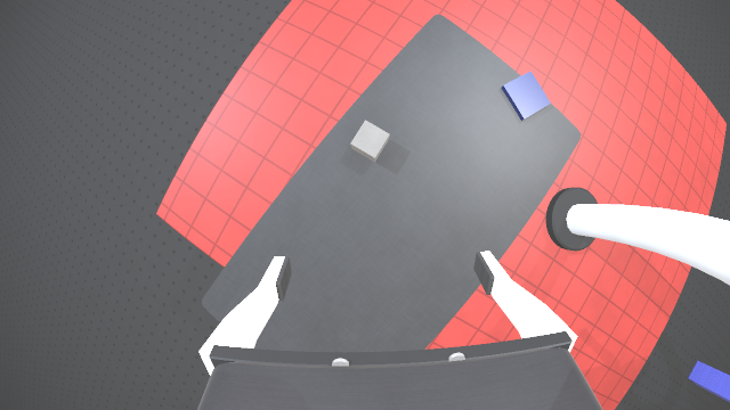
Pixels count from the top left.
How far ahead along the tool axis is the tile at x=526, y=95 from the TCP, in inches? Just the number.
12.0
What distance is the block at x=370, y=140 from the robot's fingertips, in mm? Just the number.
257
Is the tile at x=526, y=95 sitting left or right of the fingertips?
right
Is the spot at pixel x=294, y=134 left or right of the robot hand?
left
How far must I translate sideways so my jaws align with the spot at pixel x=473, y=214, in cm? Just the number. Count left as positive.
-13.7
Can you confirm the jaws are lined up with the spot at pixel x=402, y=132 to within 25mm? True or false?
False
